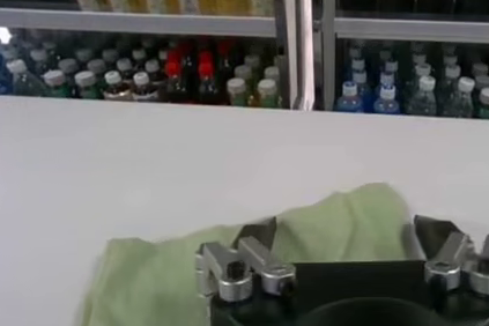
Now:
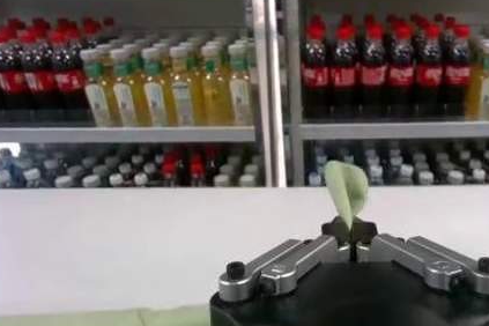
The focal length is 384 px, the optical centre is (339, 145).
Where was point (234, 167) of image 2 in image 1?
[251, 69]
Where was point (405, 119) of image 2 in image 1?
[474, 17]
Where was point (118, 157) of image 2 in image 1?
[117, 51]
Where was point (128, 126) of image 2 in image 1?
[120, 11]
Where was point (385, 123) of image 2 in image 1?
[448, 20]
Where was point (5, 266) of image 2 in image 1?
out of view
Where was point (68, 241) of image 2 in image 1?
out of view
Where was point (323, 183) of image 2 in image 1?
[359, 94]
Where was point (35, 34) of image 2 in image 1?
out of view
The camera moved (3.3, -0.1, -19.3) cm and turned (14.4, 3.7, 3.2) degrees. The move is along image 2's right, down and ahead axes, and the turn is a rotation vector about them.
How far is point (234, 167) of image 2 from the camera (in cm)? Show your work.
Same point in image 1: (251, 69)
Lens distortion: small
With the camera's turn undone = (251, 69) rotated by (-14.4, -3.7, -3.2) degrees = (225, 172)
Parallax in x = 225 - 234 = -9 px, too small to triangulate
Depth ~ 108.7 cm
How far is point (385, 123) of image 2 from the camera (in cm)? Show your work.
Same point in image 1: (448, 20)
Lens distortion: small
With the camera's turn undone = (448, 20) rotated by (-14.4, -3.7, -3.2) degrees = (413, 117)
Parallax in x = 413 - 385 = 28 px
Pixels from centre = 413 - 339 = 74 px
Depth = (focal length * move right - pixels from centre * move ahead) / parallax = (384 * 3.3 - 74 * (-19.3)) / 28 = (1267.2 - (-1428.2)) / 28 = 2695.4 / 28 = 96.3 cm
